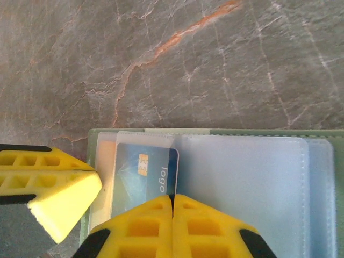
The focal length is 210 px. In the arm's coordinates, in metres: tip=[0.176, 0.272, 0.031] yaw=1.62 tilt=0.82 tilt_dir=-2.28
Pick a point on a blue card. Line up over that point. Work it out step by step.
Blue card: pixel (144, 180)
Where the gripper would land: (195, 198)
Offset right in the image ≈ -0.025 m
Offset up in the image ≈ 0.008 m
Image right, in the arm's axes = (cos(yaw), sin(yaw)) = (cos(1.62), sin(1.62)) = (-0.049, 0.999)
Image up, in the arm's axes = (-sin(yaw), cos(yaw)) = (-0.999, -0.049)
Move = offset right × image right + offset up × image up = -0.025 × (-0.049, 0.999) + 0.008 × (-0.999, -0.049) = (-0.007, -0.025) m
Goal = tip + move = (0.176, 0.272) + (-0.007, -0.025) = (0.169, 0.247) m
Length of the move = √((-0.007)² + (-0.025)²) = 0.026 m
Lined up before moving (within 0.02 m)? 0.026 ≥ 0.02, so no
